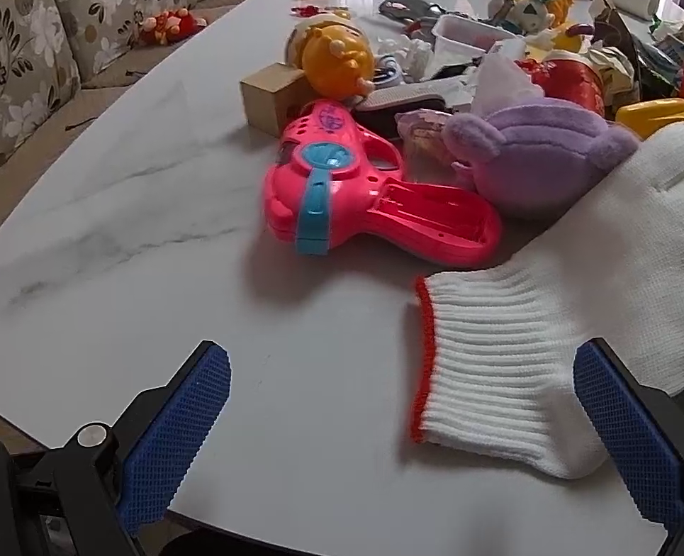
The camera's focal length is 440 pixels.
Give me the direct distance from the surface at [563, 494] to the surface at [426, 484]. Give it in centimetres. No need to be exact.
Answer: About 5 centimetres apart.
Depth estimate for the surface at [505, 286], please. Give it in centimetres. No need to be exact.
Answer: The camera is 17 centimetres from the surface at [505, 286].
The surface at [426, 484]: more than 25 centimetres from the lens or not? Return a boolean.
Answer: False
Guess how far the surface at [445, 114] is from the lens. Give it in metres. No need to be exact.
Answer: About 0.22 metres from the camera.
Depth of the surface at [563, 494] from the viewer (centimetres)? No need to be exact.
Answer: Somewhere near 13 centimetres.
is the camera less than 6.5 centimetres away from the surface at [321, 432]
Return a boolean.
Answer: False
